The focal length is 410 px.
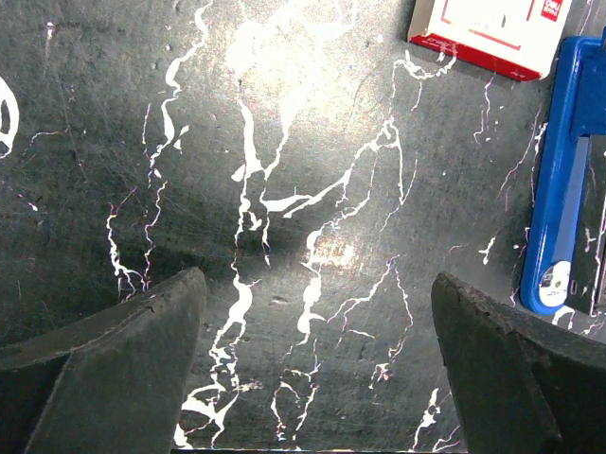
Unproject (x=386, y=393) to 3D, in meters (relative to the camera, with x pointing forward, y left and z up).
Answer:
(0.225, -0.047, -0.093)

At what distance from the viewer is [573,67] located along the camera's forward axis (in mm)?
195

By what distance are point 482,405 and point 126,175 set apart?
0.144 meters

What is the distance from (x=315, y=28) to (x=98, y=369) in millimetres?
145

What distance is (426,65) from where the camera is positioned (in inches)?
7.20

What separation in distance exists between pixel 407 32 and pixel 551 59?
69 mm

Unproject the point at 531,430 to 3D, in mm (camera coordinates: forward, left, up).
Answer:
(77, -45, -40)

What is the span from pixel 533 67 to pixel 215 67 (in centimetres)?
14.0

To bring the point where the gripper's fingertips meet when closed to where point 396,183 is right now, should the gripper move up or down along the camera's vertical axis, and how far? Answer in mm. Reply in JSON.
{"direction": "up", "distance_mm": 40}

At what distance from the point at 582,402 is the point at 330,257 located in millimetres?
137

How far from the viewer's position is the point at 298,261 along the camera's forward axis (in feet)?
0.623

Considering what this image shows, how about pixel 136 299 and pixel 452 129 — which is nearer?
pixel 136 299

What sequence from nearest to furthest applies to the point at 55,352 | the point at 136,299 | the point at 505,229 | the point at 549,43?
the point at 55,352 → the point at 136,299 → the point at 549,43 → the point at 505,229

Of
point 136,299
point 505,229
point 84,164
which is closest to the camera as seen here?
point 136,299

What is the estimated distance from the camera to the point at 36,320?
0.165m

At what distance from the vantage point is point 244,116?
0.549 ft

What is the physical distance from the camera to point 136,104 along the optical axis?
0.511 ft

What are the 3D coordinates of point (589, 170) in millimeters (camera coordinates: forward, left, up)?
(199, -145, 29)

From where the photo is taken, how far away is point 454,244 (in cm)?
21.2

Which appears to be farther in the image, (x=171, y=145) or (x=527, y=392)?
(x=171, y=145)

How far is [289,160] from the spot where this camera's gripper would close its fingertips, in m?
0.056

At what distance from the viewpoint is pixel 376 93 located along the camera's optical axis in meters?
0.180

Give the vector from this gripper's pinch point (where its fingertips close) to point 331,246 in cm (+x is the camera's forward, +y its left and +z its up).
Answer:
(4.4, -0.9, 1.0)

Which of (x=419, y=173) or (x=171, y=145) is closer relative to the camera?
(x=171, y=145)

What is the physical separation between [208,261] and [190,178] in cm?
3.6

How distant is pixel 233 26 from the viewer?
15.8cm

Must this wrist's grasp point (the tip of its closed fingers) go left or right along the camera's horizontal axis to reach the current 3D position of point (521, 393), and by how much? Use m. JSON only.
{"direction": "right", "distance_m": 0.040}
